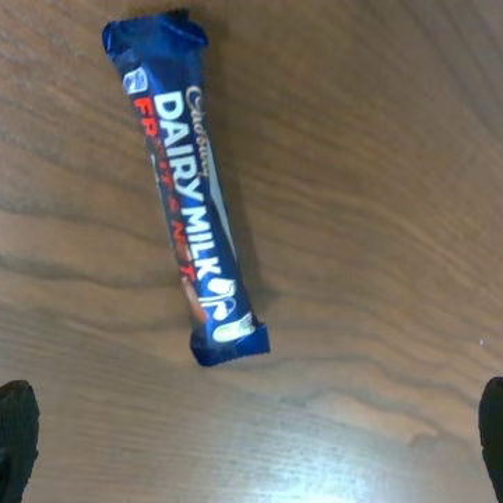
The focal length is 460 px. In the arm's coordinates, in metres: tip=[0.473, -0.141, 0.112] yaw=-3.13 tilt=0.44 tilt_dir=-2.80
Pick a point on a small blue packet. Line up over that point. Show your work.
Small blue packet: pixel (154, 44)
Going straight down, the gripper lands at: (141, 256)
Gap right in the image ~ 0.006 m
Gap up in the image ~ 0.084 m
Image right, in the arm's axes = (cos(yaw), sin(yaw)) = (cos(-3.13), sin(-3.13)) = (-1.000, -0.012)
Image up, in the arm's axes = (-sin(yaw), cos(yaw)) = (0.012, -1.000)
Move = gap right * image right + gap up * image up = 0.006 * (-1.000, -0.012) + 0.084 * (0.012, -1.000) = (-0.005, -0.084) m
Goal = tip + move = (0.473, -0.141) + (-0.005, -0.084) = (0.468, -0.225) m
Distance to move = sqrt((-0.005)**2 + (-0.084)**2) = 0.084 m
Already lined up (within 0.02 m)? 0.084 >= 0.02, so no
